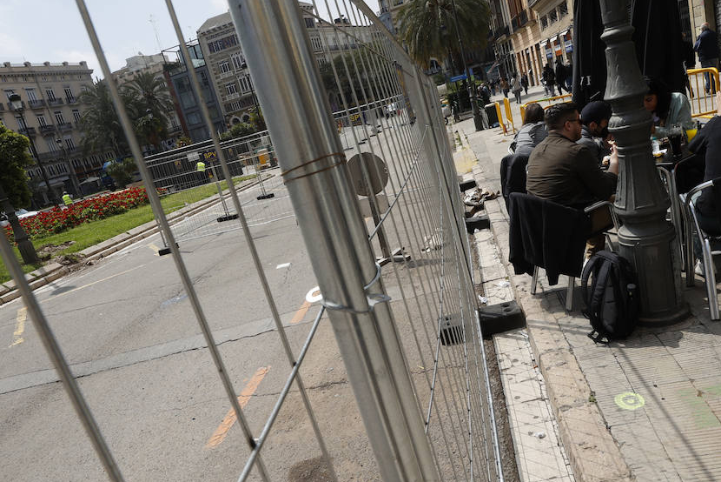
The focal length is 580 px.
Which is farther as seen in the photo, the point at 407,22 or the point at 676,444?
the point at 407,22

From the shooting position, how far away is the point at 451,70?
159ft

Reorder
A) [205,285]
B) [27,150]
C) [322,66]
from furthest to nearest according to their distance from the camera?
[27,150] → [205,285] → [322,66]

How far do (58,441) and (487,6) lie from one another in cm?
3378

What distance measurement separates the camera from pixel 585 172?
4177 millimetres

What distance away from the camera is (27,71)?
66.8 inches

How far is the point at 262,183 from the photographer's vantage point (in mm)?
10279

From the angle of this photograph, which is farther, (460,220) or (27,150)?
(27,150)

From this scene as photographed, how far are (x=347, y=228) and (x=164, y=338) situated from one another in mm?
6036

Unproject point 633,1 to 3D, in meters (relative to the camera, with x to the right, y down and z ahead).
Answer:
(2.53, -2.21, 5.32)

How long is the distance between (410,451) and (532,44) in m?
47.6

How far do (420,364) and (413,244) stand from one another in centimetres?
50

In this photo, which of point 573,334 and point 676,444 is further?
point 573,334

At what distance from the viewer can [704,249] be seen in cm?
359

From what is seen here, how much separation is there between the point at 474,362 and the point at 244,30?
228cm

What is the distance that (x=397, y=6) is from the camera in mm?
32943

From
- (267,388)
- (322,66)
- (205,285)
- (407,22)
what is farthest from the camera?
(407,22)

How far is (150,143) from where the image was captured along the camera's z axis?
45783 mm

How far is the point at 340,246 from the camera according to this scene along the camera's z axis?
96 cm

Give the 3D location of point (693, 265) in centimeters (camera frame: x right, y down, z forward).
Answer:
(247, 18, 419)

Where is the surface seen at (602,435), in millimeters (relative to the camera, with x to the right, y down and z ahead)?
(1158, 928, 2704)

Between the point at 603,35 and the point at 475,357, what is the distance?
2.30m

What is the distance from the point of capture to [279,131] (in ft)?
3.13
